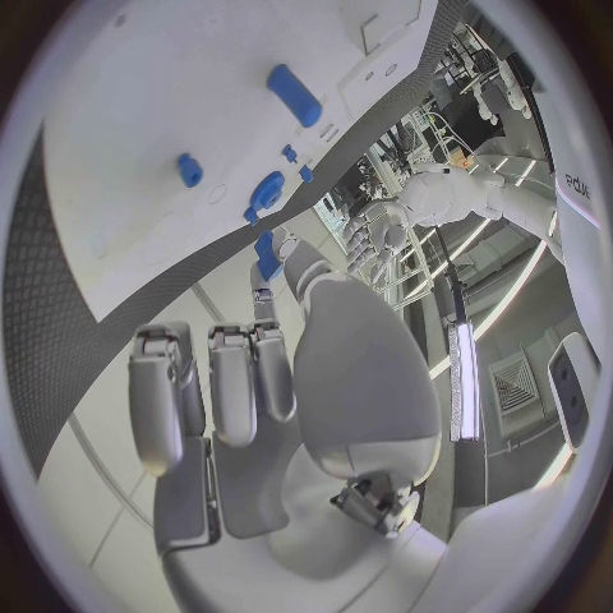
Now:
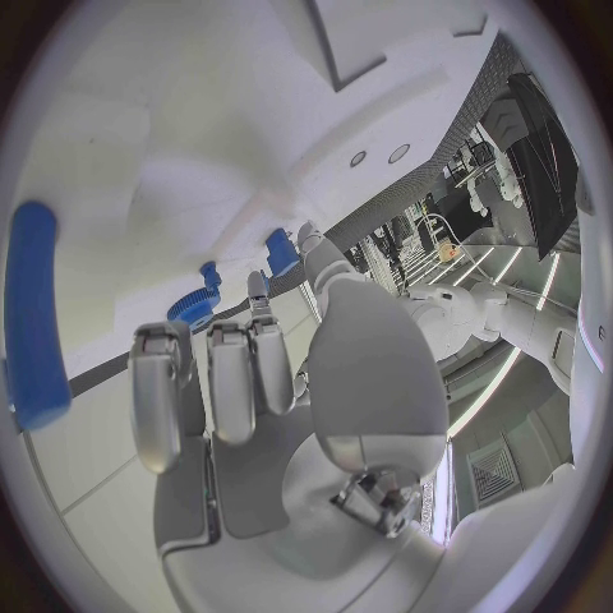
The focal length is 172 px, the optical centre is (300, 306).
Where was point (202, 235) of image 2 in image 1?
[295, 120]
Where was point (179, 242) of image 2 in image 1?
[286, 121]
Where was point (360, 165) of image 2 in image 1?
[370, 79]
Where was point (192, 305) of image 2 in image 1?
[272, 181]
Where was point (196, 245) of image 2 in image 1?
[289, 127]
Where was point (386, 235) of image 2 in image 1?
[393, 142]
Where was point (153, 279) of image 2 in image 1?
[263, 148]
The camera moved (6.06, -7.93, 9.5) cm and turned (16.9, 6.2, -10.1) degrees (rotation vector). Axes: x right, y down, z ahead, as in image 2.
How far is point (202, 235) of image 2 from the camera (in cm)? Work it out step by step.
Same point in image 1: (295, 120)
Lens distortion: too large to triangulate
Depth by eye ≈ 9.2 cm
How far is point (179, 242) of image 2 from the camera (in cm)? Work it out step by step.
Same point in image 1: (286, 121)
Lens distortion: too large to triangulate
Depth by eye ≈ 8.2 cm
